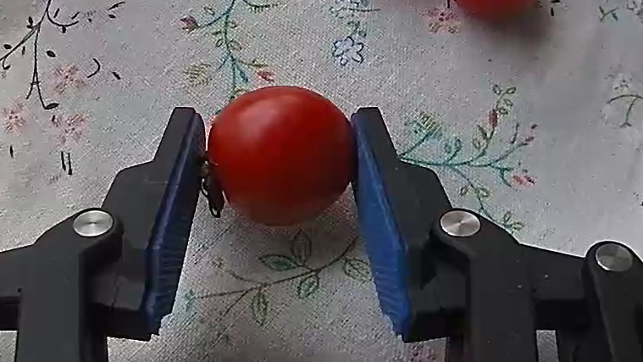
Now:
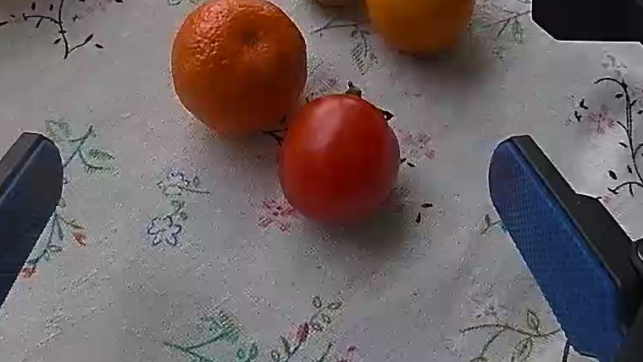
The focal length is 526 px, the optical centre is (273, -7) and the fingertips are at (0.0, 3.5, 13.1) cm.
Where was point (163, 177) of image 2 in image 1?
[332, 3]
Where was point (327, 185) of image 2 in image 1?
out of view
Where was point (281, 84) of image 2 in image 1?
out of view
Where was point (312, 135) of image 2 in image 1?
out of view
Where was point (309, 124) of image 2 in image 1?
out of view
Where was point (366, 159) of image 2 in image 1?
out of view
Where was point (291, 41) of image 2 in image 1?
out of view
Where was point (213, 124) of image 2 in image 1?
out of view
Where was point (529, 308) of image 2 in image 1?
out of view
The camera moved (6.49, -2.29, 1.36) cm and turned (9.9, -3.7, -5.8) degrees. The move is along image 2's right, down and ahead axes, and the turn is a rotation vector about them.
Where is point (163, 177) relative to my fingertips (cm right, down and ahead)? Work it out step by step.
Same point in image 1: (332, 3)
Lens distortion: small
Without the rotation = (332, 3) rotated by (-9.9, 3.7, 5.8) degrees = (362, 103)
Shift in x = 362 - 163 = 199 px
Pixels from centre = 362 - 273 = 89 px
Depth = (focal length × move right - pixels from centre × move ahead) / shift = (526 × 6.49 - 89 × 1.36) / 199 = (3413.74 - 121.04) / 199 = 3292.7 / 199 = 16.5 cm
Right of the camera ≈ -3.7 cm
Down from the camera ≈ 6.1 cm
From the fingertips = (right, down, depth) - fingertips = (-3.7, 6.1, 16.5) - (0.0, 3.5, 13.1) = (-3.7, 2.6, 3.4) cm
Would the fingertips close on that exact spot? no
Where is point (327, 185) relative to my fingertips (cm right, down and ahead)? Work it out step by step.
Same point in image 1: out of view, so can't triangulate
Estimated depth ≈ 13.2 cm
Right of the camera ≈ 1.4 cm
Down from the camera ≈ 5.1 cm
From the fingertips = (right, down, depth) - fingertips = (1.4, 5.1, 13.2) - (0.0, 3.5, 13.1) = (1.4, 1.6, 0.1) cm
Would the fingertips close on that exact spot? maybe
